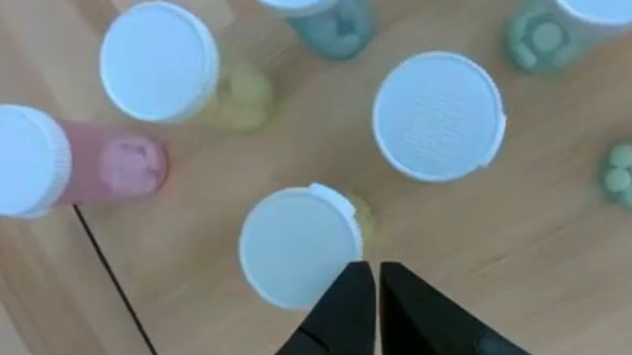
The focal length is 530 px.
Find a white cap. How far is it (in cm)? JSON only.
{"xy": [439, 120], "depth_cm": 10.9}
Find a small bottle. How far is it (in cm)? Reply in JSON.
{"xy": [39, 162], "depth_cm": 12.6}
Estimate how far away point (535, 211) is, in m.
0.16
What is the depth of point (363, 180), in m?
0.17
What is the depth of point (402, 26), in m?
0.17
